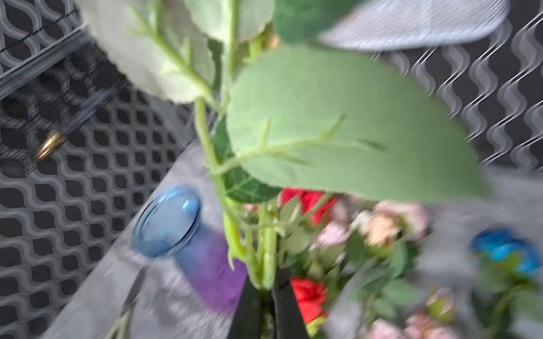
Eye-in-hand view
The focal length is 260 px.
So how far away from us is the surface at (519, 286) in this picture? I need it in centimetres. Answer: Estimated at 34.7 centimetres.
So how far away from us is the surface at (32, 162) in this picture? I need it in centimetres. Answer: Estimated at 55.0 centimetres.
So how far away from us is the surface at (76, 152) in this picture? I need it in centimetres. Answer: Estimated at 62.1 centimetres.
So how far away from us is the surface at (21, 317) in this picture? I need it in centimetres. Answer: Estimated at 58.3 centimetres.
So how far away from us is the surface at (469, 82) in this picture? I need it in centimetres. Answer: Estimated at 41.6 centimetres.
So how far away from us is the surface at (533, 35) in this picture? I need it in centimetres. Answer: Estimated at 34.0 centimetres.
